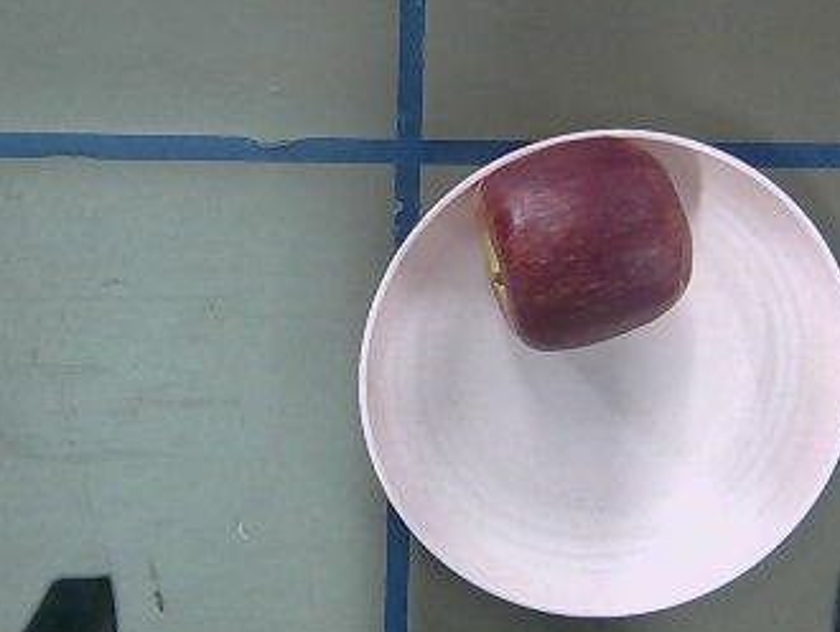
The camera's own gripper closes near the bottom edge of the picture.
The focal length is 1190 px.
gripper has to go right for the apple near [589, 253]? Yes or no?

Yes.

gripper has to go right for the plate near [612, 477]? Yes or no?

Yes.

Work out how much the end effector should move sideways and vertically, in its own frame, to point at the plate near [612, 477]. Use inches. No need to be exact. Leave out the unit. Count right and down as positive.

[3, 4]

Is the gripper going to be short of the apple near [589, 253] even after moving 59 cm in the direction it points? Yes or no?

No.

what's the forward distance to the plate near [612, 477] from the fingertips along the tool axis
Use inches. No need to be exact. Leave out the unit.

13

